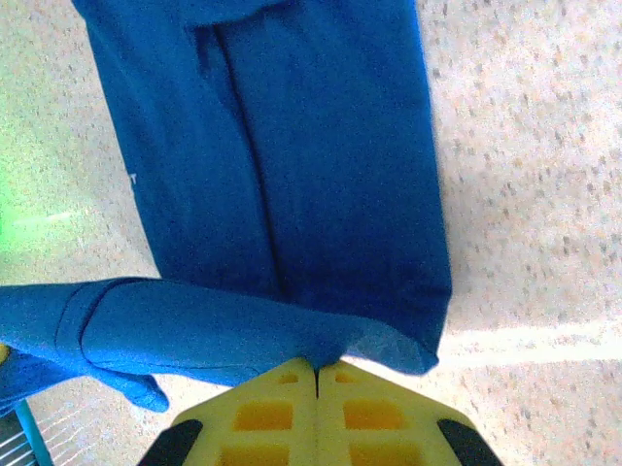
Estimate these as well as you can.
the shirt @ x=321, y=146 depth (centimeters) = 22
range to the surface at x=475, y=282 (centimeters) = 20
camera-to-surface at x=523, y=43 distance (centimeters) = 16
the surface at x=492, y=290 depth from viewpoint (centimeters) = 20
the surface at x=474, y=57 camera range (centimeters) = 17
the surface at x=436, y=382 camera range (centimeters) = 23
the surface at x=4, y=108 z distance from camera (centimeters) = 40
estimated depth of the surface at x=574, y=147 (centimeters) = 16
